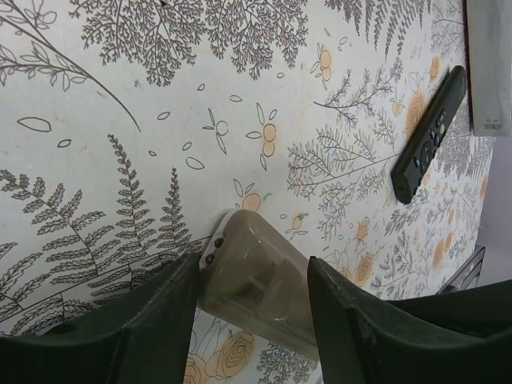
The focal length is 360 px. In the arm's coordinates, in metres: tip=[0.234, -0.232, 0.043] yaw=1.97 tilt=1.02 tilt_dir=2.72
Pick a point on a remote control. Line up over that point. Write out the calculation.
Remote control: at (429, 136)
Going straight down, the gripper lands at: (238, 259)
Offset right in the image ≈ 0.235 m
Offset up in the image ≈ 0.050 m
Image right, in the arm's axes = (cos(yaw), sin(yaw)) = (cos(1.97), sin(1.97)) = (-0.389, 0.921)
Image up, in the arm's axes = (-sin(yaw), cos(yaw)) = (-0.921, -0.389)
Move = offset right * image right + offset up * image up = 0.235 * (-0.389, 0.921) + 0.050 * (-0.921, -0.389) = (-0.137, 0.197) m
Target = tip + move = (0.234, -0.232) + (-0.137, 0.197) = (0.097, -0.035) m
Length of the move = sqrt((-0.137)^2 + 0.197^2) = 0.240 m
Lined up before the move (within 0.02 m)? 0.240 >= 0.02, so no
